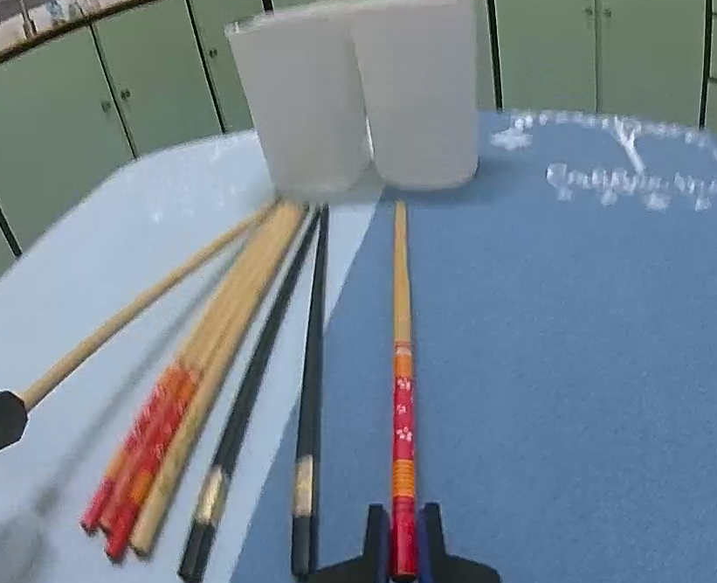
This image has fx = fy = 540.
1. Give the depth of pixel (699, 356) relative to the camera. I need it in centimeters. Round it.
Looks like 18 cm.
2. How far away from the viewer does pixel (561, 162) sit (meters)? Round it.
About 0.34 m from the camera.
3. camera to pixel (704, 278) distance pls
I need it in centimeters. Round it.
Estimated at 22 cm.
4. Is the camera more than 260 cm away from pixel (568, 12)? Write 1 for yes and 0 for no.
0
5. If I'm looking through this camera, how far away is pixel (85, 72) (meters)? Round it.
Approximately 1.39 m.
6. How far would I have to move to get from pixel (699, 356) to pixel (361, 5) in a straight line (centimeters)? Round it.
Just about 25 cm.
